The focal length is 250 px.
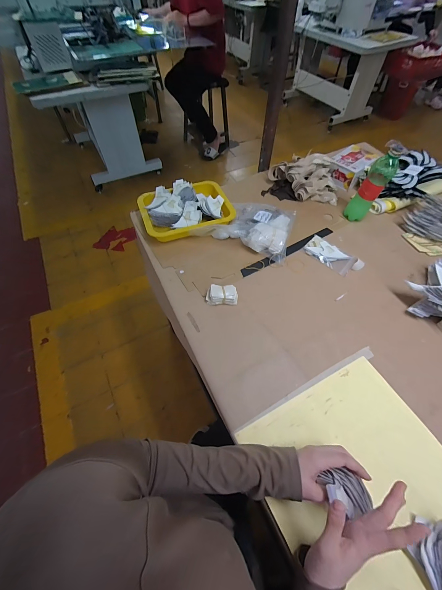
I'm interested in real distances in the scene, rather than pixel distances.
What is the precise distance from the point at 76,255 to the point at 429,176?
5.268 ft

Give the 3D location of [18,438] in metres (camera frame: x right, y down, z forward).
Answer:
(-0.931, 0.660, 1.130)

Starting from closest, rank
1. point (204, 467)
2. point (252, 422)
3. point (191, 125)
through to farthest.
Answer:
point (204, 467), point (252, 422), point (191, 125)

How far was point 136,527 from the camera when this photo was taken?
0.169 metres

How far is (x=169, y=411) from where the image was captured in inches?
43.33

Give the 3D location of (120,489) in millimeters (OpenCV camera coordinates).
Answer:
(-72, 140, 177)

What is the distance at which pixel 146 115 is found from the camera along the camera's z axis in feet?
7.202

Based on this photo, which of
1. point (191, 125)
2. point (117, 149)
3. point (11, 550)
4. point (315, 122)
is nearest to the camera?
point (11, 550)

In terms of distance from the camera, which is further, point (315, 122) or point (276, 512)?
point (315, 122)

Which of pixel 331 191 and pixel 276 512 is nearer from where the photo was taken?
pixel 276 512

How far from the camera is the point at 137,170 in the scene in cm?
170.1

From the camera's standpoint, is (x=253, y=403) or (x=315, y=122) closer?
(x=253, y=403)

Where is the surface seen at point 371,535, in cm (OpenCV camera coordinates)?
(17.8, 28.4, 29.2)

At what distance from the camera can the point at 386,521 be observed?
308mm

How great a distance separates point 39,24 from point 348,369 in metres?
1.846

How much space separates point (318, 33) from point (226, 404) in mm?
2789

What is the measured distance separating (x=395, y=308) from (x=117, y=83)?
1.635m

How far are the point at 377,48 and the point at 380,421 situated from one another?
2.585 m

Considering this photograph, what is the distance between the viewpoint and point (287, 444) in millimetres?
426

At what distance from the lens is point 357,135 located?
2.231m

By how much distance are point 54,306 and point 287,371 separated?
4.010 ft

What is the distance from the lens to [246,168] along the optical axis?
199.5 cm

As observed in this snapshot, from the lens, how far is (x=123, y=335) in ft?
4.155
